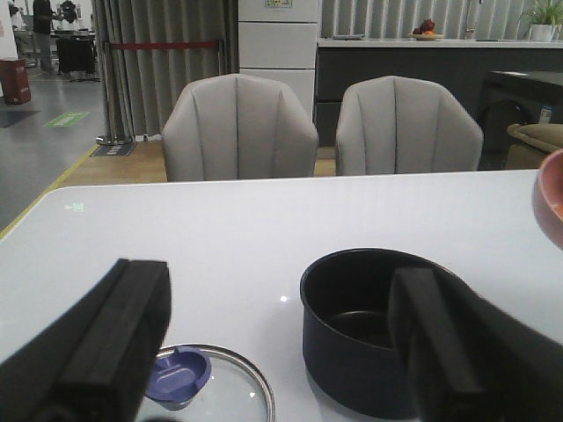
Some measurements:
Q: What is the direct line distance between the lid @ (224, 387) and the spot at (398, 247)?
A: About 37.4 cm
Q: Depth to the lid @ (224, 387), please.
A: About 42.4 cm
Q: is the spot at (401, 91) behind the spot at (34, 264) depth-wise
A: Yes
Q: Tell me which of the spot at (528, 100) and the spot at (515, 336) sits nearer to the lens.
A: The spot at (515, 336)
Q: Depth ordering question: the spot at (398, 247) in front of the spot at (168, 388) relative to the camera?
A: No
Q: Report the depth value at the spot at (514, 141).
A: About 190.0 cm
